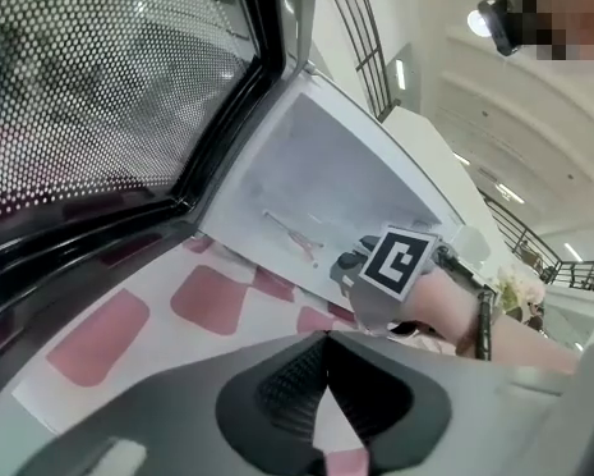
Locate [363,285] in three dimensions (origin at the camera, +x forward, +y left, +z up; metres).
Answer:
(0.155, -0.056, -0.041)

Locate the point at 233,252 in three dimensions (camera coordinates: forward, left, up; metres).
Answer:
(0.272, 0.090, -0.020)

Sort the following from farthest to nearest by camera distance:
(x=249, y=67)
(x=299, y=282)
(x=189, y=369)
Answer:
(x=299, y=282), (x=249, y=67), (x=189, y=369)

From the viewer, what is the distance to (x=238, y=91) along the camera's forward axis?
0.482ft

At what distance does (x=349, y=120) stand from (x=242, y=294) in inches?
9.18

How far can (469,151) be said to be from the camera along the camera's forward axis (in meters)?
3.984

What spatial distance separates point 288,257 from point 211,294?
0.111 metres

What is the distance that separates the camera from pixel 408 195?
248mm

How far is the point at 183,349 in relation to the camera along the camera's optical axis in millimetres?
124

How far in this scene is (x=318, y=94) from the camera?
189 mm

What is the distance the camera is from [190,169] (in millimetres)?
166

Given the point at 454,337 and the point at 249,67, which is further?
the point at 249,67

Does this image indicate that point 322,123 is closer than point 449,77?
Yes

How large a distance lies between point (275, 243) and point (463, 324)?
0.226 m

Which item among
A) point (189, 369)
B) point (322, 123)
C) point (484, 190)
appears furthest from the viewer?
point (484, 190)

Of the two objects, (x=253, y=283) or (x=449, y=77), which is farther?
(x=449, y=77)

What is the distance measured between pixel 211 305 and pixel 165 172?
12.4cm

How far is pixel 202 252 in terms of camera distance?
0.231 metres

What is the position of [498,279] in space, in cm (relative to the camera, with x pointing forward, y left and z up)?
(30.8, -47.7, -10.1)

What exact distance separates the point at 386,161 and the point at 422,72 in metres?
5.491

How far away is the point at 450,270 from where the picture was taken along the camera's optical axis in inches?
6.47

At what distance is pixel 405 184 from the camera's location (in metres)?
0.233

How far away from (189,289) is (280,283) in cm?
12.9
